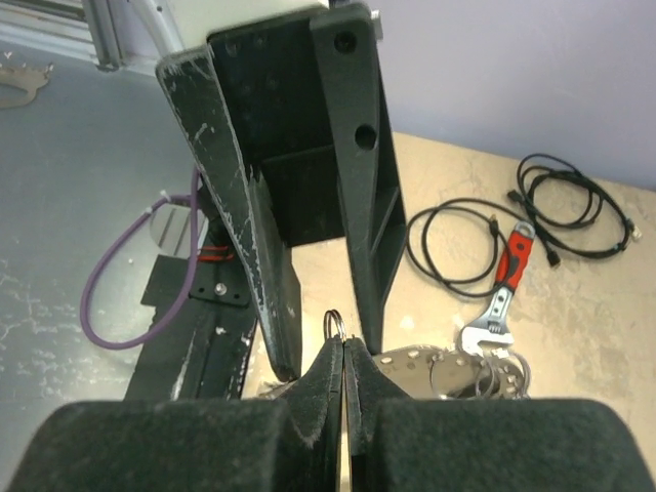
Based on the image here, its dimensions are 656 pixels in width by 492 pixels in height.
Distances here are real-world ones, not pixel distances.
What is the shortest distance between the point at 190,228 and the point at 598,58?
2.002ft

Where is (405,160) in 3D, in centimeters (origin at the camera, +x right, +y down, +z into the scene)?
(12.4, -13.6, 70.6)

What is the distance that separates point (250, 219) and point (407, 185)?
21.23 inches

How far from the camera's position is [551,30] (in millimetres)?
590

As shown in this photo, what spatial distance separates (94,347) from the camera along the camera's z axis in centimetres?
47.2

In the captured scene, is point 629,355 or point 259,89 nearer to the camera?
point 259,89

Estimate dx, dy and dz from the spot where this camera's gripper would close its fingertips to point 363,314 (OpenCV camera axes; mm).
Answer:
(7, -4, 7)

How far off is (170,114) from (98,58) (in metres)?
0.150

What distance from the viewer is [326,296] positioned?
0.553m

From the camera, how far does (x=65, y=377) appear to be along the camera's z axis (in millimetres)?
452

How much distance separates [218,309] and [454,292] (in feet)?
0.989

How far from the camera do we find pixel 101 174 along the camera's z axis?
59.0 centimetres

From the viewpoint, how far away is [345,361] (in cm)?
11.5

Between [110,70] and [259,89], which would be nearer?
[259,89]

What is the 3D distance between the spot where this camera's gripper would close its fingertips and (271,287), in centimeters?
3.2

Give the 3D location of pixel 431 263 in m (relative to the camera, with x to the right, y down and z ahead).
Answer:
(0.140, 0.024, 0.598)

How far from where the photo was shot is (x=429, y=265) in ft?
1.962

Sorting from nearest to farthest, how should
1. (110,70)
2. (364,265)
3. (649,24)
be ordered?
(364,265), (649,24), (110,70)

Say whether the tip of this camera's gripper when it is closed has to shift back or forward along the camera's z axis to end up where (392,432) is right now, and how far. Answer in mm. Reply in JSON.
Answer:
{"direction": "back", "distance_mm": 112}

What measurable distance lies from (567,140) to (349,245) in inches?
28.31

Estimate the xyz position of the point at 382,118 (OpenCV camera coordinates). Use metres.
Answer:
(0.022, -0.050, 0.175)

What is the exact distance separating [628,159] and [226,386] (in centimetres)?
75.3

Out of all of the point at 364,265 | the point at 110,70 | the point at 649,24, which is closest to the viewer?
the point at 364,265

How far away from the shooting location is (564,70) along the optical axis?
24.98 inches

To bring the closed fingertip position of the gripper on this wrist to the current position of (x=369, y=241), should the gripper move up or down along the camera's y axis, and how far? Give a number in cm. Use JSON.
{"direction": "up", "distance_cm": 3.0}

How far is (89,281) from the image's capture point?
1.662 feet

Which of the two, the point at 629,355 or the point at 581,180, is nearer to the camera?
the point at 629,355
